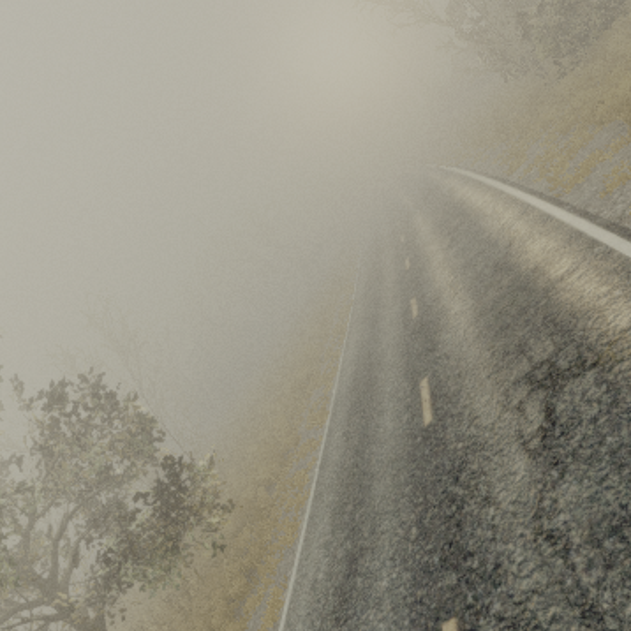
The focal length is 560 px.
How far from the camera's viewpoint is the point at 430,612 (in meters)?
5.73

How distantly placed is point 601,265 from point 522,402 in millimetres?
2526

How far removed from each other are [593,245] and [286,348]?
29.0 metres

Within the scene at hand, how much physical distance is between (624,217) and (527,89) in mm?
16776

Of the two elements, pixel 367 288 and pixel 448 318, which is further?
pixel 367 288

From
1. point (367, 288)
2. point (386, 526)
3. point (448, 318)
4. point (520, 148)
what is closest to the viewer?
point (386, 526)

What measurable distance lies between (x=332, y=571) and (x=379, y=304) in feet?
42.4

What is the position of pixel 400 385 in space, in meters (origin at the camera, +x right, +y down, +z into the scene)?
(1.71, 1.49, 11.91)

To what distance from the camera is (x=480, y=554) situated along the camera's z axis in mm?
5800

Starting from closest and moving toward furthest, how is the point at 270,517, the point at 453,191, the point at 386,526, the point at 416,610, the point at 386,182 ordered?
the point at 416,610 < the point at 386,526 < the point at 270,517 < the point at 453,191 < the point at 386,182

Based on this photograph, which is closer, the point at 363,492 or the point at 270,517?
the point at 363,492

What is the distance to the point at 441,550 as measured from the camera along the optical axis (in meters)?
6.38

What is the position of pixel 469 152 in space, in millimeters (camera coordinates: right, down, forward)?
(7183, -7648, 29252)

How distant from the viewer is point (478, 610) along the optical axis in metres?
5.21

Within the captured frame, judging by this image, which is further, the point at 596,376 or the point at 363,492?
the point at 363,492

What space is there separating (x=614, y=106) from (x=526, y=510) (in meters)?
9.73

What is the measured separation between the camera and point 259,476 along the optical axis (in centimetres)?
1692

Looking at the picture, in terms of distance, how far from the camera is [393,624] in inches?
240

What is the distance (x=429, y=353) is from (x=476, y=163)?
626 inches

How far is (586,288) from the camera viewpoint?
8.38m

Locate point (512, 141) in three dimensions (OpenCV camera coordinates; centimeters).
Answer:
(655, -580, 2105)

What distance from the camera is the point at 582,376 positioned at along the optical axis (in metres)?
6.78
